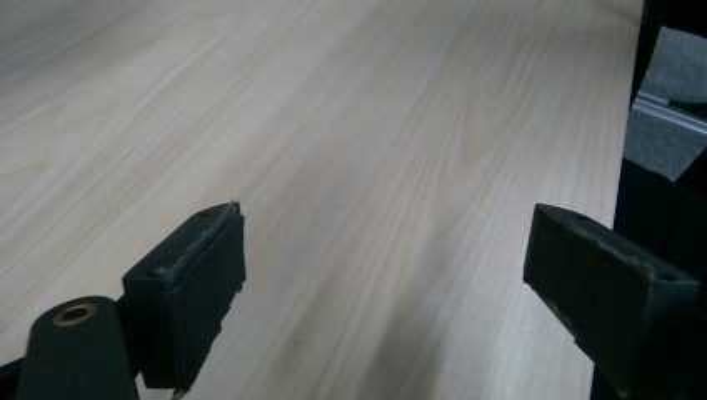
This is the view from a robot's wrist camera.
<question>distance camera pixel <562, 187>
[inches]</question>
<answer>6.7 in</answer>
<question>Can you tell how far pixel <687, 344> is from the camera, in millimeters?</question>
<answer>63 mm</answer>
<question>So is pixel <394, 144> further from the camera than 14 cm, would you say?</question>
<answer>yes</answer>
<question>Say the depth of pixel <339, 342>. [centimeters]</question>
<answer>13.0 cm</answer>
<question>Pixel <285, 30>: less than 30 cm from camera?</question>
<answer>yes</answer>
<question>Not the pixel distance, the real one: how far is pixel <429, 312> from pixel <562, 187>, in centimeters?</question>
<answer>9.1 cm</answer>
